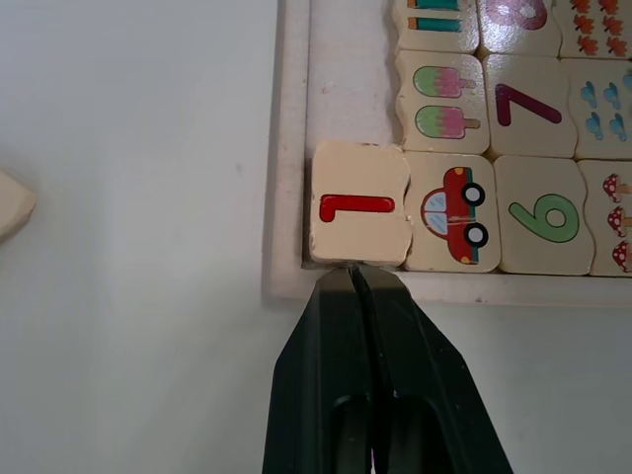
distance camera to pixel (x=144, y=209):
11.2 centimeters
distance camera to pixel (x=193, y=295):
10.7 centimeters
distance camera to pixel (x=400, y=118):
11.9 centimeters
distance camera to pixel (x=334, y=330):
6.9 centimeters
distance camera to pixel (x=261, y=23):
12.9 centimeters
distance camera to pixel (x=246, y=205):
11.3 centimeters
